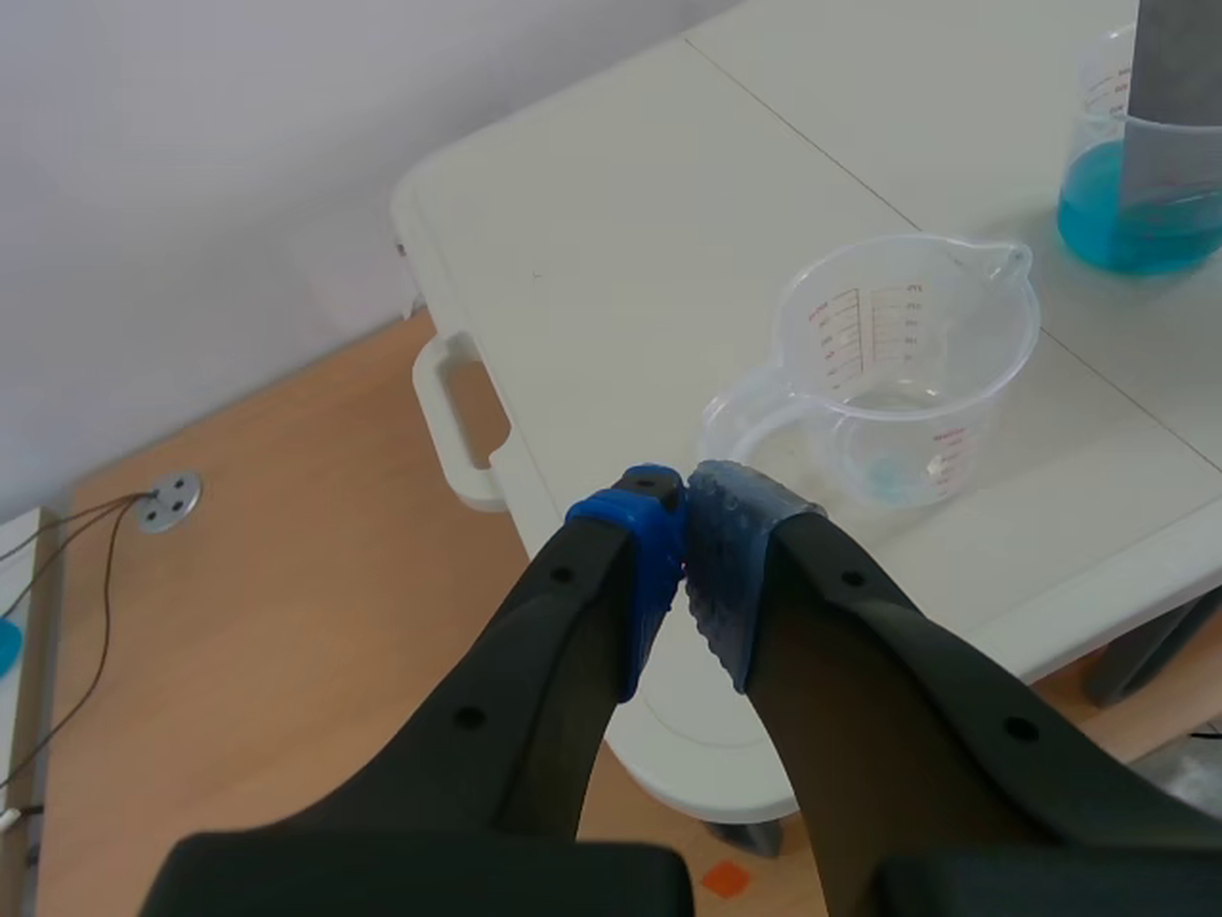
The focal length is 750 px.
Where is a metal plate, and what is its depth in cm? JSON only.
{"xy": [176, 495], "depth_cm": 75.7}
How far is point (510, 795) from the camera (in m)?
0.06
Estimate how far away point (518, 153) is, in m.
0.56
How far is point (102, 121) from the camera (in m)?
0.60
